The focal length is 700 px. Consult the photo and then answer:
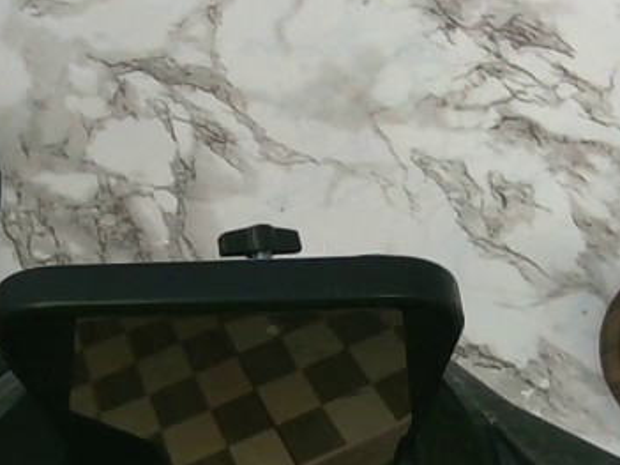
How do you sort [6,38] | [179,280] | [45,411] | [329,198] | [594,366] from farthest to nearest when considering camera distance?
[6,38]
[329,198]
[594,366]
[45,411]
[179,280]

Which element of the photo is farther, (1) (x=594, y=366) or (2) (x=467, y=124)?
(2) (x=467, y=124)

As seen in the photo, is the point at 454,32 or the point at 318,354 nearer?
the point at 318,354

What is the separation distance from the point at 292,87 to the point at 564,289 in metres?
0.182

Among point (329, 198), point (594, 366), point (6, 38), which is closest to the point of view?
point (594, 366)

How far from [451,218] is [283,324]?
0.278 metres

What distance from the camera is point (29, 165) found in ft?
1.329

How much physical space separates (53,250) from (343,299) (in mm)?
329

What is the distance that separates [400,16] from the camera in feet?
1.323

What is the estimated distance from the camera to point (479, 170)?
371 mm

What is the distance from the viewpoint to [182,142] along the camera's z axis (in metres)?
0.397

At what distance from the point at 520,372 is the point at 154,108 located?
0.812 feet

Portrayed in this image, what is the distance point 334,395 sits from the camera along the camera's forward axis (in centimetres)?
12.1

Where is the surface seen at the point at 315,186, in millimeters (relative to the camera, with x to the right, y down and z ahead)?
(2, -24, 380)

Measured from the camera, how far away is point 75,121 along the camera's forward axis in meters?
0.410

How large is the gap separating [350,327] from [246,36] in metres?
0.339

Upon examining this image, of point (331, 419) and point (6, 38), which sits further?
point (6, 38)

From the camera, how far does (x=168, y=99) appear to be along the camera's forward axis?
406 mm

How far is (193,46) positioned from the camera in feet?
1.358

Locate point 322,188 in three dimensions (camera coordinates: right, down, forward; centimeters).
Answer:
(0.6, -2.3, 37.9)

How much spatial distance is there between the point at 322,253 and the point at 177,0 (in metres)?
0.183

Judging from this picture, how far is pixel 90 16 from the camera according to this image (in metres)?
0.429

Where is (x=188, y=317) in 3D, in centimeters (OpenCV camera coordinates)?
(-1.7, 1.2, 9.6)
